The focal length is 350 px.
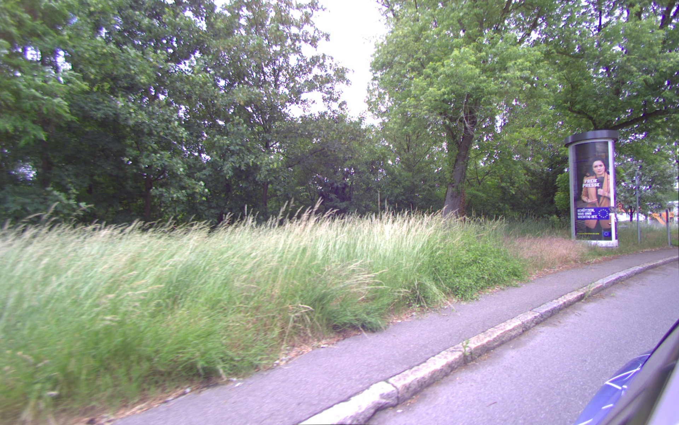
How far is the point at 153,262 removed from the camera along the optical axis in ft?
15.2

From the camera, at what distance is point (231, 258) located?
502 cm

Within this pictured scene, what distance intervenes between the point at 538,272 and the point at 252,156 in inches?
384

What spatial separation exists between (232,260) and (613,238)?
42.3 feet

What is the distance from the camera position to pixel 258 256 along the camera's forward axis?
5067 millimetres

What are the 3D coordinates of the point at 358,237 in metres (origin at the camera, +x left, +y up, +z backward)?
(-0.48, -0.57, -7.21)

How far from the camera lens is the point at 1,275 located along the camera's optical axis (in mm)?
3428

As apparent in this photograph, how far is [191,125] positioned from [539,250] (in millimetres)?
12465

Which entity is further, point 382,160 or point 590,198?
point 382,160

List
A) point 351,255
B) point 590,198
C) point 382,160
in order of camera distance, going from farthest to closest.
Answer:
point 382,160, point 590,198, point 351,255

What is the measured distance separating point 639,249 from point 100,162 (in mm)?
18561

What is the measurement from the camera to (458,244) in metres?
6.72

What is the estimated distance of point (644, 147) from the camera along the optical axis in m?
16.3

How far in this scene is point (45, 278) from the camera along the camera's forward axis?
4.03 m

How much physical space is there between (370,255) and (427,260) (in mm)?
1332

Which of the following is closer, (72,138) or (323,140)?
(72,138)

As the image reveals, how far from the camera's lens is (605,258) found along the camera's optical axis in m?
10.1

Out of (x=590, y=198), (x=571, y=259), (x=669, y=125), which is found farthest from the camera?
(x=669, y=125)

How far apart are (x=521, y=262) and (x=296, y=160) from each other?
10.8 meters

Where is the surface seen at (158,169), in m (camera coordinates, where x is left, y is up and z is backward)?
(6.48, 1.37, -12.91)

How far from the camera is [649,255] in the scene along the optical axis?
34.7 ft

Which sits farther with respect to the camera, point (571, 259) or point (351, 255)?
point (571, 259)

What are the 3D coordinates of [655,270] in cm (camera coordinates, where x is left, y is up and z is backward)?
(-790, -146, -864)
